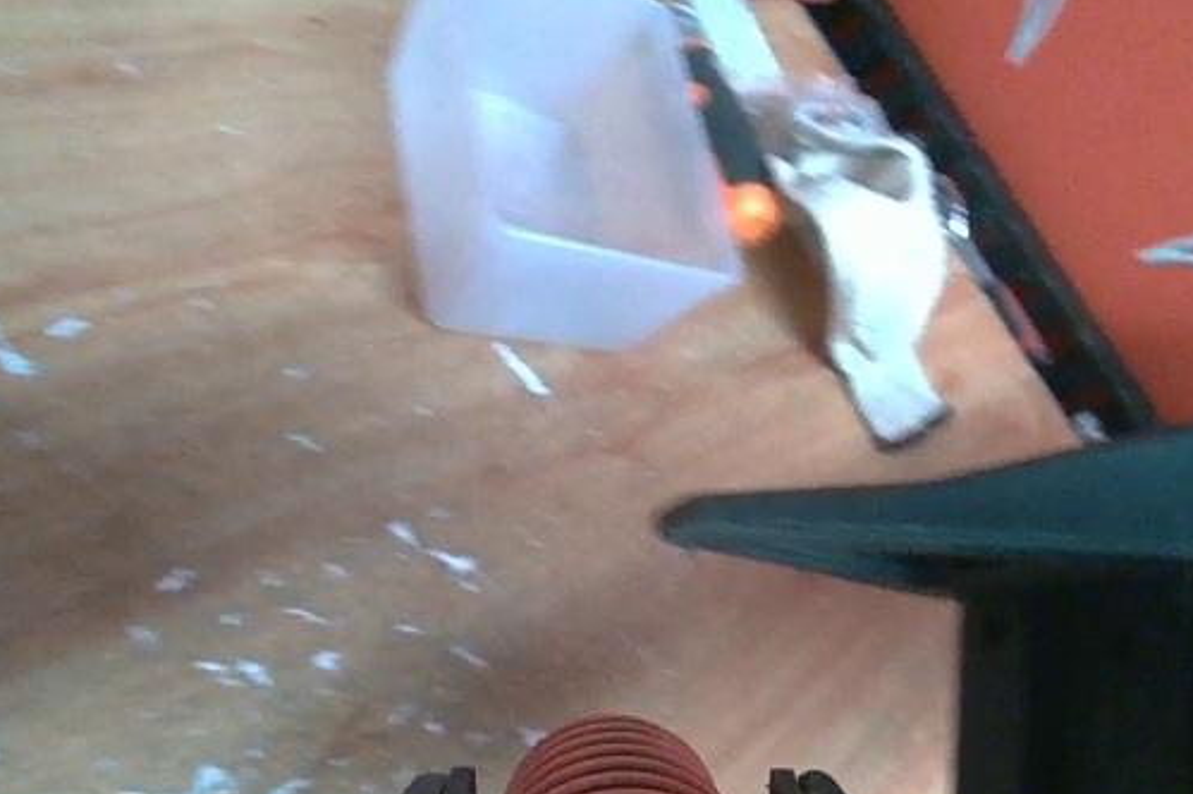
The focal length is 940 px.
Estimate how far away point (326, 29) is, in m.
0.39
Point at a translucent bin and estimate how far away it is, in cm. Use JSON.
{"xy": [558, 161], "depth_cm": 43.1}
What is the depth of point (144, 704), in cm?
25.2
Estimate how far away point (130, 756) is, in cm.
24.5
